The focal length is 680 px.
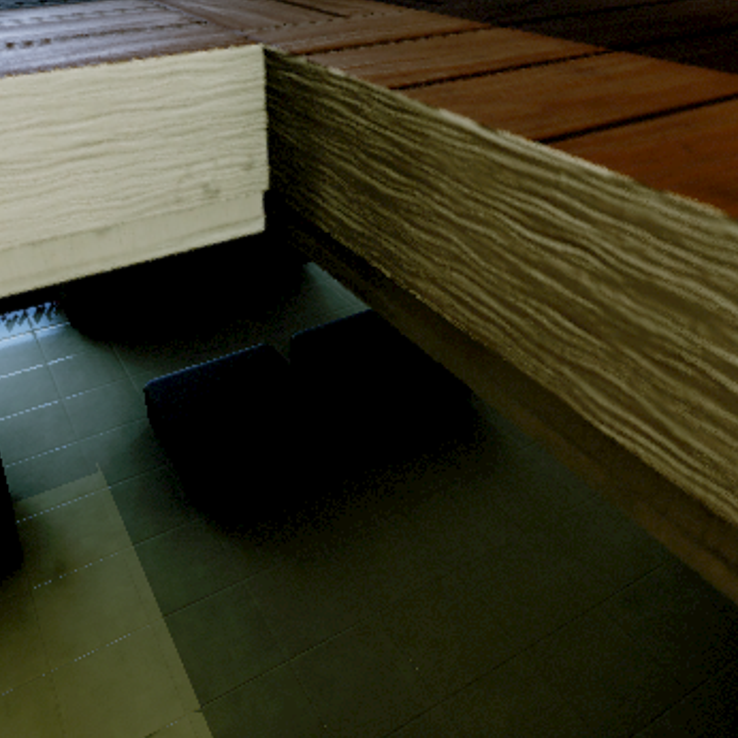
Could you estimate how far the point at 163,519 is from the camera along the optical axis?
3954mm

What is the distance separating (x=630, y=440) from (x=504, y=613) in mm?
3479

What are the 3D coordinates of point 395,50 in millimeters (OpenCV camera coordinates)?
(23, -290, 599)

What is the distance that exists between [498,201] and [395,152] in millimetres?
109

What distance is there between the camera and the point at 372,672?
336 centimetres

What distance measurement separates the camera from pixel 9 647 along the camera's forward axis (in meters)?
3.28

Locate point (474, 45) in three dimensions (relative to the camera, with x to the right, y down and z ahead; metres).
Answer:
(0.09, -0.30, 0.61)

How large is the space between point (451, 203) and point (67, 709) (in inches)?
133

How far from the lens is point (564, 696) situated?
11.0 ft

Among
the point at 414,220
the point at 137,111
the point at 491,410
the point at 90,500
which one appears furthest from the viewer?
the point at 491,410

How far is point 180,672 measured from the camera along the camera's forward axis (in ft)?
10.7

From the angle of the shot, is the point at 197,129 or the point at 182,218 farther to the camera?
the point at 182,218

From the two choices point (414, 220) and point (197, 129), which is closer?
point (414, 220)

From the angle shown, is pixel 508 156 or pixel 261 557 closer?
pixel 508 156

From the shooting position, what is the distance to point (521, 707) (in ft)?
10.8

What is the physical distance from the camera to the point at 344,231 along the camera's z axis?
608 millimetres

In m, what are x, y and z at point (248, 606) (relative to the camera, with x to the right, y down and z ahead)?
(-0.63, 1.19, 3.56)

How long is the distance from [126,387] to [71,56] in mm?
4577

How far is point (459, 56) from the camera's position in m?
0.58

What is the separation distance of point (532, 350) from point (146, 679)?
3.33 meters

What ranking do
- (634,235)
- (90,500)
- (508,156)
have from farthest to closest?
(90,500), (508,156), (634,235)

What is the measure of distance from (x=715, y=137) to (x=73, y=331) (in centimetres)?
565

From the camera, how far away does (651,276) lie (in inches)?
14.4
